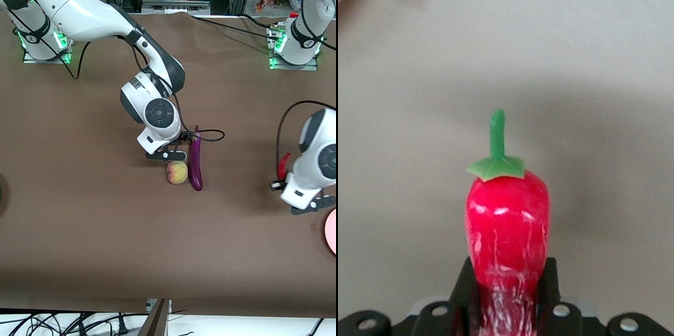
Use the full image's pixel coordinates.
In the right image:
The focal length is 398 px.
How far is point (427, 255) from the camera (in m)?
0.30
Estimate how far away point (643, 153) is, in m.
0.26
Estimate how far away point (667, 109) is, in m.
0.25
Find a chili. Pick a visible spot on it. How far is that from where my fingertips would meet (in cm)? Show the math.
Where the fingertips would meet: pixel (509, 280), depth ≈ 16.4 cm
Chili: pixel (505, 223), depth ≈ 13.2 cm
Ahead = object depth − fingertip depth = 13.2 − 16.4 = -3.2 cm
Right of the fingertips ≈ 0.1 cm
Down from the fingertips ≈ -3.1 cm
Total distance = √(ahead² + right² + down²) = √((-3.2)² + 0.1² + (-3.1)²) = 4.5 cm
